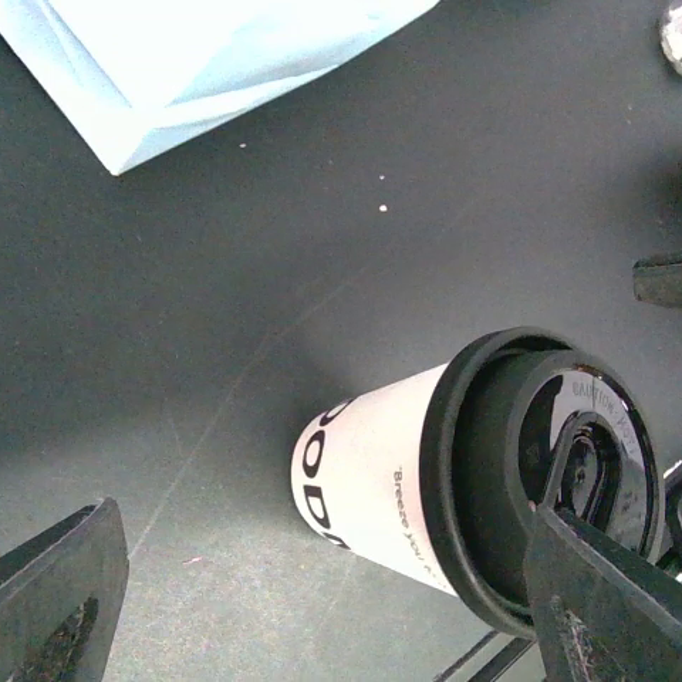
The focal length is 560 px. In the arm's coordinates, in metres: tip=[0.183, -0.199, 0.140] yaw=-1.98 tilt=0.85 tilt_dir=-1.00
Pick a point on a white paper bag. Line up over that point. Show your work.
White paper bag: pixel (144, 74)
Where the gripper would land: (138, 501)
Error right in the picture ≈ -0.025 m
Error up in the picture ≈ 0.126 m
Picture right, in the arm's axes = (cos(yaw), sin(yaw)) = (cos(-1.98), sin(-1.98)) = (-0.398, -0.917)
Picture up, in the arm's axes = (-sin(yaw), cos(yaw)) = (0.917, -0.398)
Move = error right × picture right + error up × picture up = -0.025 × (-0.398, -0.917) + 0.126 × (0.917, -0.398) = (0.125, -0.027) m
Target = tip + move = (0.183, -0.199) + (0.125, -0.027) = (0.308, -0.226) m
Length of the move = √(0.125² + (-0.027)²) = 0.128 m
Lined up before the move (within 0.02 m)? 0.128 ≥ 0.02, so no
